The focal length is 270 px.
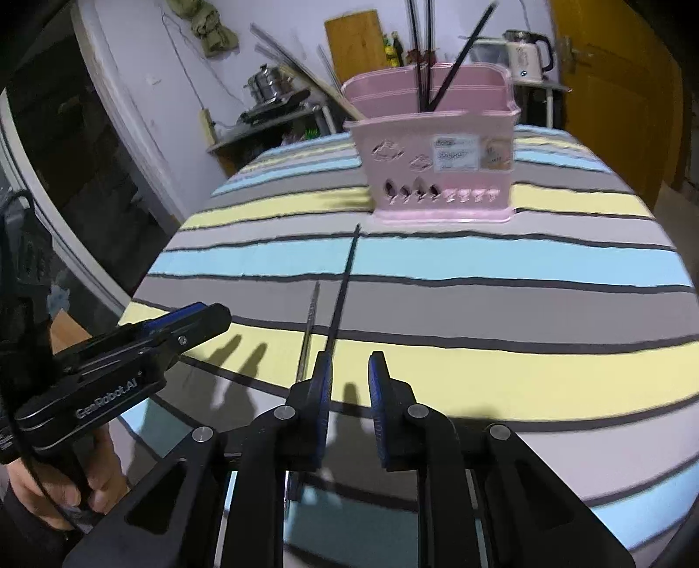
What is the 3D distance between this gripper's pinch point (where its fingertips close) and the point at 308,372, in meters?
0.060

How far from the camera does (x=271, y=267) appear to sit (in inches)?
10.39

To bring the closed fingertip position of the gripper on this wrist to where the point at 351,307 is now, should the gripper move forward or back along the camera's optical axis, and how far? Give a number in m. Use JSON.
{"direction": "forward", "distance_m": 0.074}

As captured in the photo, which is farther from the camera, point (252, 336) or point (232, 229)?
point (232, 229)

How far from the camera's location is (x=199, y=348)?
0.225 m

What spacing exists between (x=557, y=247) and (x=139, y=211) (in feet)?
11.839

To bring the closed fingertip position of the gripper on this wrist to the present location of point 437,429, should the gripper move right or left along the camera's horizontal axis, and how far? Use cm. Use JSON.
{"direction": "right", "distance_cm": 2.5}

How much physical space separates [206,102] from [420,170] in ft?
5.312

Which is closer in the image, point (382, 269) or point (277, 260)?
point (382, 269)

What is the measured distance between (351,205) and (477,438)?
0.275m

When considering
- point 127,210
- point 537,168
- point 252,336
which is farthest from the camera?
point 127,210

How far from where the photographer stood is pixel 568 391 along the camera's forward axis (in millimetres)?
114

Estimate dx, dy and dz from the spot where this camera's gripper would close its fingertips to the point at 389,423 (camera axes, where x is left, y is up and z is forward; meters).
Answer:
(-0.012, -0.004, -0.053)

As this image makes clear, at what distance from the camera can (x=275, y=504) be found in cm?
4.5

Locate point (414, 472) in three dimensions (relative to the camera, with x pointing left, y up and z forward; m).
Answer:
(-0.036, -0.098, 0.120)

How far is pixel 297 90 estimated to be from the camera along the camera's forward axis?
1.097m

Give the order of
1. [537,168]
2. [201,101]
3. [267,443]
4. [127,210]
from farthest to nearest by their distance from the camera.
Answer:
[127,210], [201,101], [537,168], [267,443]

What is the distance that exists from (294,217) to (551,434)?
12.82 inches

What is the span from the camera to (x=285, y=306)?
22.4 cm

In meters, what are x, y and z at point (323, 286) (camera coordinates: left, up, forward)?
(0.020, 0.005, 0.225)

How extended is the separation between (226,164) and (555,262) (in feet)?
5.465

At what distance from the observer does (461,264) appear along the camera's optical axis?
0.642 feet

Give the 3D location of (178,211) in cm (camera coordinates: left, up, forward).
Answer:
(94.8, 45.5, 124.2)

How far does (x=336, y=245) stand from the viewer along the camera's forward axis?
0.831 feet

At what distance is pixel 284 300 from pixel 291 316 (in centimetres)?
2.1

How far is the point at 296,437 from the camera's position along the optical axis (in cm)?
7.1
